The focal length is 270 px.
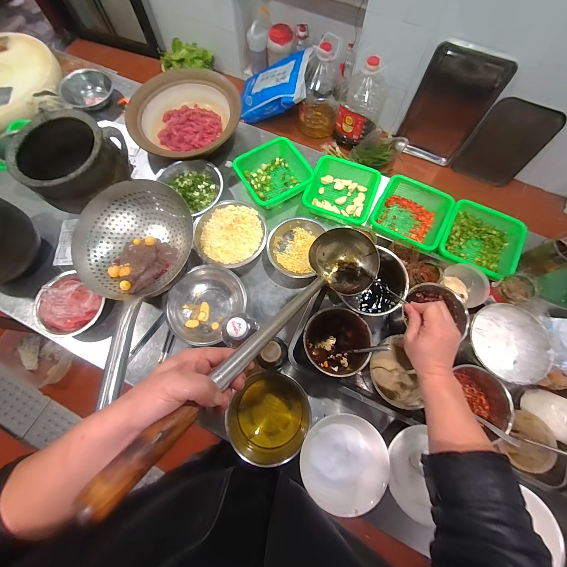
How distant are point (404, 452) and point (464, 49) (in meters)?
1.956

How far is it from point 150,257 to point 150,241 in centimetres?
4.3

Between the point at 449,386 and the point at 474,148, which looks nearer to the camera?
the point at 449,386

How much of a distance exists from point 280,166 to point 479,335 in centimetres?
69.3

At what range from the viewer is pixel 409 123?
1802 millimetres

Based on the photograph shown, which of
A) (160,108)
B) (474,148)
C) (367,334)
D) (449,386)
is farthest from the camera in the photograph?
(474,148)

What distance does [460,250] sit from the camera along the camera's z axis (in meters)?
0.711

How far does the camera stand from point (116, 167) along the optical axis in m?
0.649

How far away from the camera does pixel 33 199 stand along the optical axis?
0.747m

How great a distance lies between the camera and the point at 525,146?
165.4cm

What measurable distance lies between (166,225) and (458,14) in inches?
69.63

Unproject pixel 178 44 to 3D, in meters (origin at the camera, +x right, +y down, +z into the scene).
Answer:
(-0.771, -1.760, 1.963)

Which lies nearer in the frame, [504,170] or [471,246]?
[471,246]

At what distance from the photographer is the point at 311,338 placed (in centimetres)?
62.8

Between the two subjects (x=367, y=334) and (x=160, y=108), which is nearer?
(x=367, y=334)

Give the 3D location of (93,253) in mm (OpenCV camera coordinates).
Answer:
(-448, -71, 628)

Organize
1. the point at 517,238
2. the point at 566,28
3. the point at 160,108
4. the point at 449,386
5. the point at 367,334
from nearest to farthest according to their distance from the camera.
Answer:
the point at 449,386, the point at 367,334, the point at 517,238, the point at 160,108, the point at 566,28

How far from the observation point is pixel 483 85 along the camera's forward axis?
1478 mm

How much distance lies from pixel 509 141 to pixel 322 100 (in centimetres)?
123.8

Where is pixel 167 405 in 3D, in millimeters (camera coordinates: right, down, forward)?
(-106, 112, 244)

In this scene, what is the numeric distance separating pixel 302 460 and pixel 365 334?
0.861 feet

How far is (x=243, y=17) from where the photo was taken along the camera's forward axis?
185.4 cm

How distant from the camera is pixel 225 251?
0.676 meters
